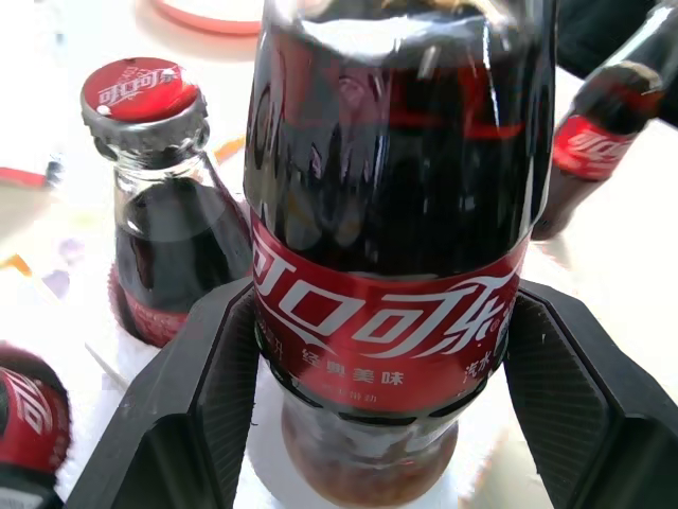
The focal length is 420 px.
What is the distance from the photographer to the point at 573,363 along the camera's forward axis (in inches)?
2.58

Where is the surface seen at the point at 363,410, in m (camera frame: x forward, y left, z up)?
(0.073, -0.004, -0.027)

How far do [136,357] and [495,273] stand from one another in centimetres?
14.4

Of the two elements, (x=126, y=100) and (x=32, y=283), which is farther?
(x=32, y=283)

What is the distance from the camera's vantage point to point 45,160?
0.289m

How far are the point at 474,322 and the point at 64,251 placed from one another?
0.173 meters

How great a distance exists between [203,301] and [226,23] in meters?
0.446

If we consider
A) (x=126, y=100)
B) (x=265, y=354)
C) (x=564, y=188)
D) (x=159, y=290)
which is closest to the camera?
(x=265, y=354)

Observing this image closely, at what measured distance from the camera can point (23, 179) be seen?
0.280m

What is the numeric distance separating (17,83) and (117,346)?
27.3cm

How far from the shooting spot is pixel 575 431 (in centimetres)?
6.5

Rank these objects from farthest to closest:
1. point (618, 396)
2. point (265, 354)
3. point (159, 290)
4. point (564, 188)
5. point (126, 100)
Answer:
point (564, 188)
point (159, 290)
point (126, 100)
point (265, 354)
point (618, 396)

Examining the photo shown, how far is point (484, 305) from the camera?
0.066m

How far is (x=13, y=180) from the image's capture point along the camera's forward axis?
0.279 metres

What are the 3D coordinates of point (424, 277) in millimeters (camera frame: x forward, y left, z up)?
(59, -12, -3)

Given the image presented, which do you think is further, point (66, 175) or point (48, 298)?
point (66, 175)

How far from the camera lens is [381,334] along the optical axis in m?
0.064

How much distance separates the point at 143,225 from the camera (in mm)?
135

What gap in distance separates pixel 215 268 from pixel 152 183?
3.6 centimetres

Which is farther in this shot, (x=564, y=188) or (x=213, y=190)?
(x=564, y=188)

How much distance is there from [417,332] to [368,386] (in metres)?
0.014

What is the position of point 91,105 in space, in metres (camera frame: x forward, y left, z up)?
(0.109, 0.066, 0.040)

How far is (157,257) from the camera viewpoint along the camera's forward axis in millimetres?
140
